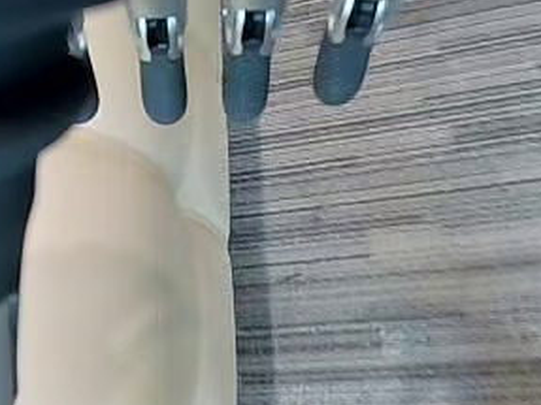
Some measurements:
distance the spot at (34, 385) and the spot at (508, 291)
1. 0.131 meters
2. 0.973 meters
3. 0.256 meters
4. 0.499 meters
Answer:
4
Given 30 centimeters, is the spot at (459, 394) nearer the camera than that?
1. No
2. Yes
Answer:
1
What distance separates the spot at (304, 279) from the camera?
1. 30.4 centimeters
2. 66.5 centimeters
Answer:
2
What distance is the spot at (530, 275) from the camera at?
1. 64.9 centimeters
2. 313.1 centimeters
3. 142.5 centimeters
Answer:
1
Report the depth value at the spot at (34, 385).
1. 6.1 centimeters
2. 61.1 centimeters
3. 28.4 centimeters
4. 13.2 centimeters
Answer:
3
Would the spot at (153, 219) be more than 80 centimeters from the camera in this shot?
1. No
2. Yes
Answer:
1
